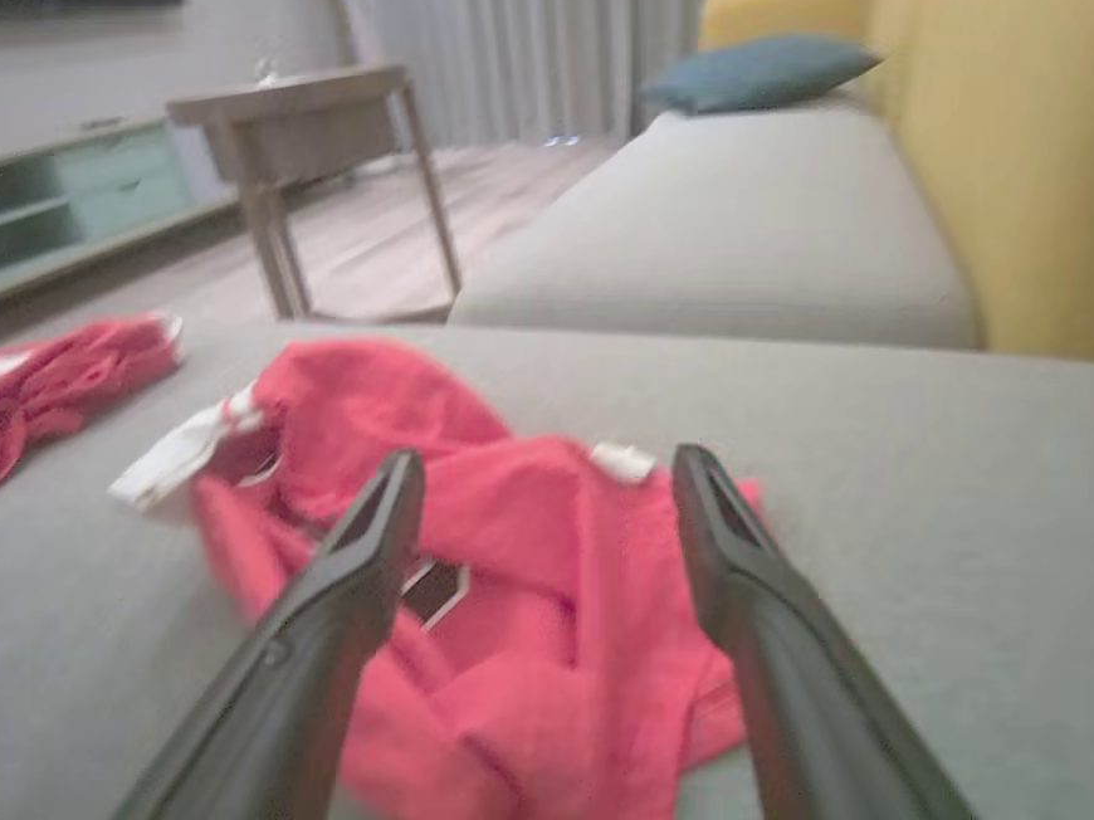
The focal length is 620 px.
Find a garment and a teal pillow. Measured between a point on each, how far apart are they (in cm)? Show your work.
Garment: pixel (9, 400), depth: about 43.3 cm
Teal pillow: pixel (768, 73), depth: about 151.2 cm
Gap in the image plane: about 126.6 cm
Depth gap = 151.2 - 43.3 = 107.9 cm
Total distance = sqrt(gap in the image plane^2 + depth gap^2) = sqrt(126.6^2 + 107.9^2) = 166.3 cm
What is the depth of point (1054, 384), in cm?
35.7
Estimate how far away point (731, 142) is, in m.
1.157
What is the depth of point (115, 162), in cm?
209.8
